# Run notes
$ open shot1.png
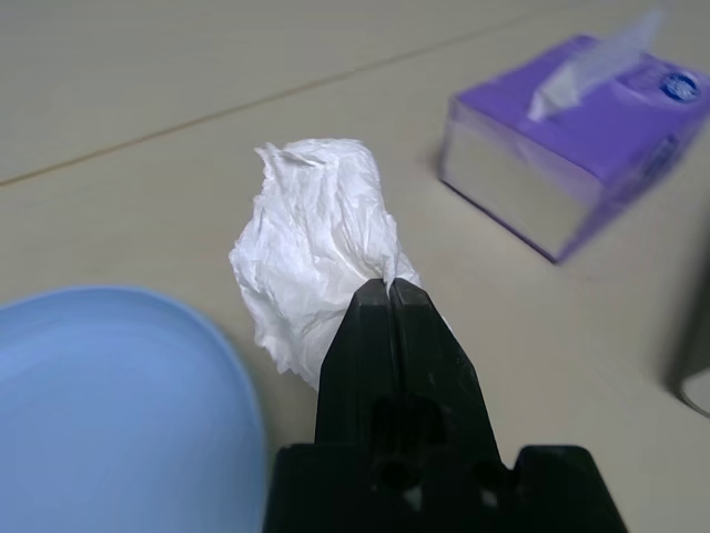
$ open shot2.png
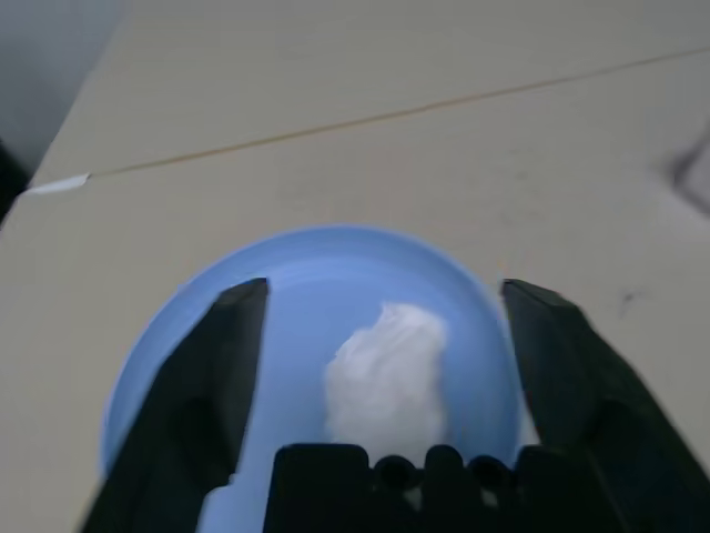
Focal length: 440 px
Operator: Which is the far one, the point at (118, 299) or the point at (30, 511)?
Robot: point at (118, 299)
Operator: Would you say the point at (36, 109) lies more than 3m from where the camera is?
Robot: no
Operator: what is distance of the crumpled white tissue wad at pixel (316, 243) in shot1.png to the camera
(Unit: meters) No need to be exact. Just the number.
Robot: 0.14
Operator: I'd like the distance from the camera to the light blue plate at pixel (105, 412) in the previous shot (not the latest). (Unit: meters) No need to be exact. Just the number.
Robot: 0.20
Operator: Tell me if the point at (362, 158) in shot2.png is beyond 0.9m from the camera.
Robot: no
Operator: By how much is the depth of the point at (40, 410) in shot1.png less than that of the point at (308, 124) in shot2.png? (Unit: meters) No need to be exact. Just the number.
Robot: 0.22
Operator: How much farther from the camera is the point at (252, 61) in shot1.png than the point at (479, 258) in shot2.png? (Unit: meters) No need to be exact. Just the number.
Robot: 0.14
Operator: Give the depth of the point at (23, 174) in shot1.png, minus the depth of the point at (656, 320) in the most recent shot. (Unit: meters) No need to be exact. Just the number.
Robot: 0.10
